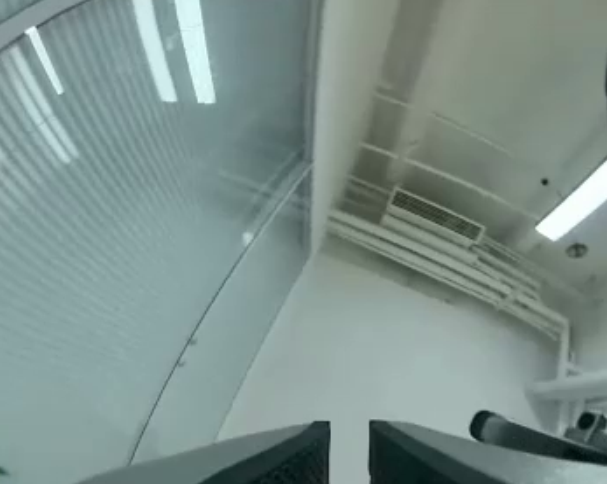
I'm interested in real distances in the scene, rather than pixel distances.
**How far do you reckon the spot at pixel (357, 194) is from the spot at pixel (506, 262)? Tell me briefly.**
roughly 1.76 m

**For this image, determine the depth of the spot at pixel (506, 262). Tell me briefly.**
It's about 2.26 m away.

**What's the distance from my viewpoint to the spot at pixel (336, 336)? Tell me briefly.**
Close to 2.36 m.

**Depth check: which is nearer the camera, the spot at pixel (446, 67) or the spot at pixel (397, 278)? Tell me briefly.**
That's the spot at pixel (446, 67).

